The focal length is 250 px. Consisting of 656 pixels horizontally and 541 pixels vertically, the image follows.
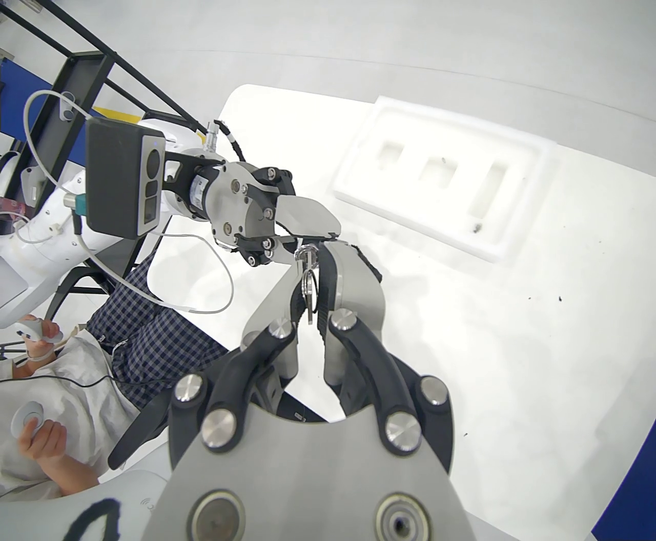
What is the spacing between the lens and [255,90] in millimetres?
603

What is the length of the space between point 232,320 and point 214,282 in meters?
0.100

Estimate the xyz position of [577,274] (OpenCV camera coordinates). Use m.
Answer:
(0.402, 0.020, 0.348)

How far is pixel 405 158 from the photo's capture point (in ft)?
1.427

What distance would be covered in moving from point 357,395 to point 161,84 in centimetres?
242.4

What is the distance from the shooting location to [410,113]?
0.436m

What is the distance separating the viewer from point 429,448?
55mm

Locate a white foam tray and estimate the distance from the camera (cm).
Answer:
(440, 188), 40.9 cm

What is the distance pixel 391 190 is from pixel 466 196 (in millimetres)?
123

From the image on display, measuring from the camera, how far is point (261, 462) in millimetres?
51

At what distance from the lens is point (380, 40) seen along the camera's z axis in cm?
121.2

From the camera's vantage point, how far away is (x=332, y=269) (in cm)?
10.3

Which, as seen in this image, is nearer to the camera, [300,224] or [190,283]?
[300,224]

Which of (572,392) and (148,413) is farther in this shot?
(148,413)

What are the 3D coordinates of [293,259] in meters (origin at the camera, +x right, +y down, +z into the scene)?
(-0.021, -0.001, 0.198)

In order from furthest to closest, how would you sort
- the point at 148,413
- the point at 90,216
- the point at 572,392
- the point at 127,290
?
the point at 127,290, the point at 148,413, the point at 572,392, the point at 90,216

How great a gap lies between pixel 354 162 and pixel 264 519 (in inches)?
19.26

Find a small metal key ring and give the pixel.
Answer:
(309, 286)

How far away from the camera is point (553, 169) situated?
376 millimetres
